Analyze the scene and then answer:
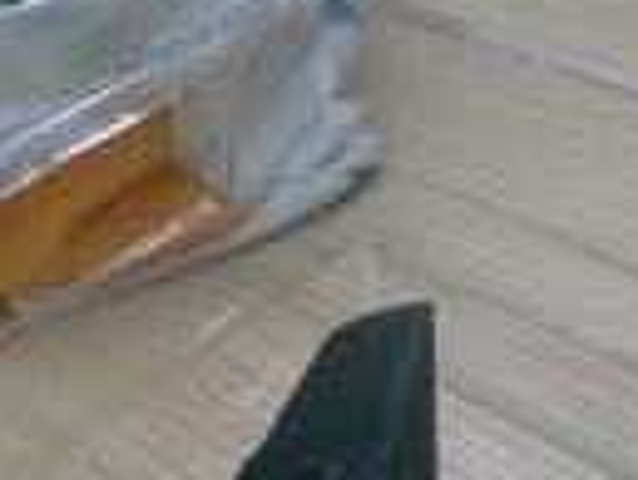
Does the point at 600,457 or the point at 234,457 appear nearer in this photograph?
the point at 600,457

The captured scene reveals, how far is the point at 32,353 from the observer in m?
0.305

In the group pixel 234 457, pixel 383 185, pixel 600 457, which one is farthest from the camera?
pixel 383 185

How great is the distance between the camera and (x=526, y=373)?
26.3 centimetres

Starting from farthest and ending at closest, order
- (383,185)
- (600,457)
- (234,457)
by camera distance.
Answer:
(383,185), (234,457), (600,457)

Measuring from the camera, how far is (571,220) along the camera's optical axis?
0.308 metres

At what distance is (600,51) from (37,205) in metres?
0.203

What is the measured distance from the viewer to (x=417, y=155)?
1.143 ft

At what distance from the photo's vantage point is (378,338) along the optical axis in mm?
97

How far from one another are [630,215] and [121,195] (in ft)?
0.457

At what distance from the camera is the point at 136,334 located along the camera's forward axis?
30.3 centimetres

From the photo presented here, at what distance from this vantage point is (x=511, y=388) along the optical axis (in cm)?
26.0

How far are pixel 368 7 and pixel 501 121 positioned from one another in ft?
0.345

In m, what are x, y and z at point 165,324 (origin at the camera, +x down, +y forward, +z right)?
(0.023, 0.305, -0.039)

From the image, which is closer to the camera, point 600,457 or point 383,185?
point 600,457

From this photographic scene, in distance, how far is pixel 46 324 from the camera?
12.38 inches

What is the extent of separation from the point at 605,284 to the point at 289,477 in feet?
0.732

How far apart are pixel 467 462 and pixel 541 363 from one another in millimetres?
36

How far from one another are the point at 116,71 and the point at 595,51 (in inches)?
7.45

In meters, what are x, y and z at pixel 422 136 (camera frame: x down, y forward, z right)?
(-0.034, 0.358, 0.035)

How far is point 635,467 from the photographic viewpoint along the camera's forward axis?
23.2 centimetres

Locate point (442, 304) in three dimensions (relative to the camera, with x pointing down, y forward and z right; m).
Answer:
(0.017, 0.290, 0.034)
